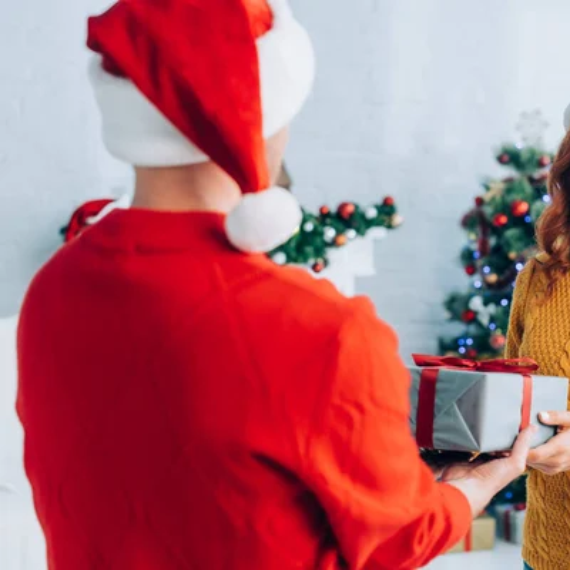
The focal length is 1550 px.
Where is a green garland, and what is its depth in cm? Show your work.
Pixel: (328, 231)
Endpoints: (63, 237), (402, 220)
Span in pixels = √((402 - 63)² + (237 - 220)²) = 339 px
Physical span ≈ 101.4 cm
Distance from the camera = focal length · physical span / span in pixels = 1550 · 101.4 / 339 = 463.6 cm
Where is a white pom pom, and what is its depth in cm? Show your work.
Pixel: (262, 220)
Endpoints: (228, 240), (298, 203)
Span in pixels = √((298 - 228)² + (240 - 203)²) = 79 px
Physical span ≈ 8.2 cm
Distance from the camera = focal length · physical span / span in pixels = 1550 · 8.2 / 79 = 160.9 cm
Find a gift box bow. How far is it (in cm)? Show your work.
Pixel: (470, 366)
Endpoints: (419, 398), (536, 368)
Span in pixels = √((536 - 419)² + (398 - 368)²) = 121 px
Physical span ≈ 16.9 cm
Distance from the camera = focal length · physical span / span in pixels = 1550 · 16.9 / 121 = 216.5 cm
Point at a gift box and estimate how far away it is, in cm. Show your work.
Pixel: (480, 402)
Endpoints: (411, 403), (566, 401)
Span in pixels = √((566 - 411)² + (403 - 401)²) = 155 px
Physical span ≈ 21.6 cm
Distance from the camera = focal length · physical span / span in pixels = 1550 · 21.6 / 155 = 216.0 cm
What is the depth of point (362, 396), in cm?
160.7
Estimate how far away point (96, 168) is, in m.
4.736
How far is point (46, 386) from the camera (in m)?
1.656
